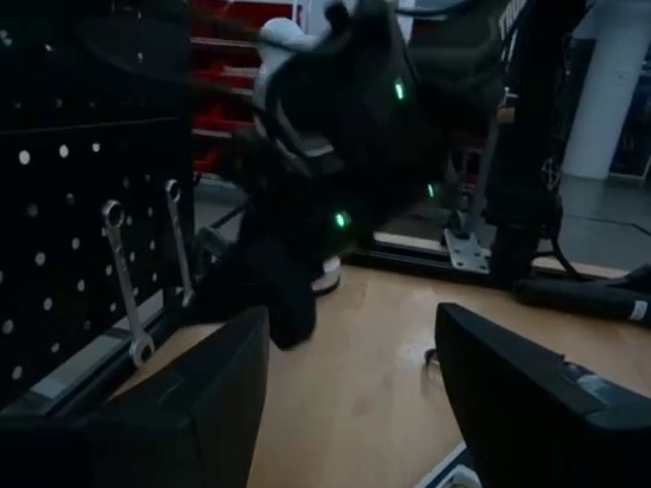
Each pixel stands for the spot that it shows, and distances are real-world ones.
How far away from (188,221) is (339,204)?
229mm

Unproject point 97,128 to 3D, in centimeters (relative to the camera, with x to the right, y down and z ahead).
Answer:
(-16.3, -8.3, 31.5)

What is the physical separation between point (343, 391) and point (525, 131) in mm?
372

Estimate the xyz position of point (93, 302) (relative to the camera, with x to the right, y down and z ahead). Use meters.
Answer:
(-0.176, 0.045, 0.334)

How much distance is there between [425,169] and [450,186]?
32 mm

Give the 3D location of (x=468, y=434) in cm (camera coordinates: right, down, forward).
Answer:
(2.9, 3.8, 9.0)

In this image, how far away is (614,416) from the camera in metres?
0.059

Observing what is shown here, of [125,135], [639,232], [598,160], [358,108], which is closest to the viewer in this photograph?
[358,108]

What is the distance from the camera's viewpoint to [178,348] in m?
0.409

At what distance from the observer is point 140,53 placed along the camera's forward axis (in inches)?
13.91

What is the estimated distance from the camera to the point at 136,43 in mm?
348

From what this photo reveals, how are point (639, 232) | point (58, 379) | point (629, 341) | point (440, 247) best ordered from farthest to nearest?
point (639, 232) → point (440, 247) → point (629, 341) → point (58, 379)

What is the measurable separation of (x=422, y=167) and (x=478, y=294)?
38.1 cm

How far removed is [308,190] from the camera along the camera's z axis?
0.280 meters

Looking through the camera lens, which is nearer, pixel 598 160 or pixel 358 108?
pixel 358 108

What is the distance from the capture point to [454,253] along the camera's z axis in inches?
26.79

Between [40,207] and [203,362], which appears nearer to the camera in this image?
[203,362]

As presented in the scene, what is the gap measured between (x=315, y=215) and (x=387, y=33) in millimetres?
111

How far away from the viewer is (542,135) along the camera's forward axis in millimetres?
528

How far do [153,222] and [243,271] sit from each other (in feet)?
0.667

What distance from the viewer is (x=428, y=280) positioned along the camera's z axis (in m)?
0.632

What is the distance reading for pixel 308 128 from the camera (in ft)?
0.806

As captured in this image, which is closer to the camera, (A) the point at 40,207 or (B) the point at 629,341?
(A) the point at 40,207
